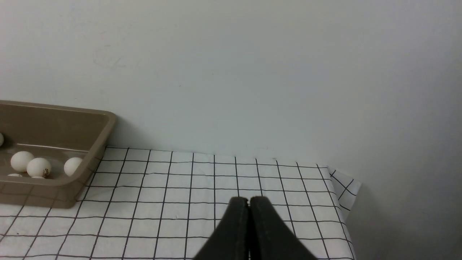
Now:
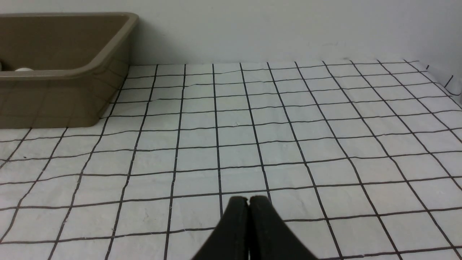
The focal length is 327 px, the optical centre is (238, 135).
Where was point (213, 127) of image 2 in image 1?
[158, 218]
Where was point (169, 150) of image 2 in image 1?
[122, 238]
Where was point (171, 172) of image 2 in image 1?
[120, 258]
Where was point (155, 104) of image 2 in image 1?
[119, 191]
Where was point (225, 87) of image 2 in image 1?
[176, 178]
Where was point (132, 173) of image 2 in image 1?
[93, 256]
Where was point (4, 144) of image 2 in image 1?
[2, 219]
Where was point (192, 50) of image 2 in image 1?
[157, 140]
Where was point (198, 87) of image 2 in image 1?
[155, 176]
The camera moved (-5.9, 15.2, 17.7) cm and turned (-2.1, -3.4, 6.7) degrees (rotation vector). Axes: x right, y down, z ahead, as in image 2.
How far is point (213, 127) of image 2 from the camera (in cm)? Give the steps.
Match in image 1: (158, 218)
Lens distortion: small
With the camera's turn undone = (158, 218) rotated by (2.1, 3.4, -6.7) degrees = (188, 212)
Disparity in y = 212 - 127 = 85 px
Pixels from centre = 212 - 135 = 77 px
Depth = (focal length × move down - pixels from centre × move ahead) / disparity = (327 × 15.2 - 77 × 17.7) / 85 = (4970.4 - 1362.9) / 85 = 3607.5 / 85 = 42.4 cm
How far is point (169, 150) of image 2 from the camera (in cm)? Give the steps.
Match in image 1: (122, 238)
Lens distortion: small
With the camera's turn undone = (122, 238) rotated by (2.1, 3.4, -6.7) degrees = (156, 235)
Disparity in y = 235 - 150 = 85 px
Pixels from centre = 235 - 135 = 100 px
Depth = (focal length × move down - pixels from centre × move ahead) / disparity = (327 × 15.2 - 100 × 17.7) / 85 = (4970.4 - 1770) / 85 = 3200.4 / 85 = 37.7 cm
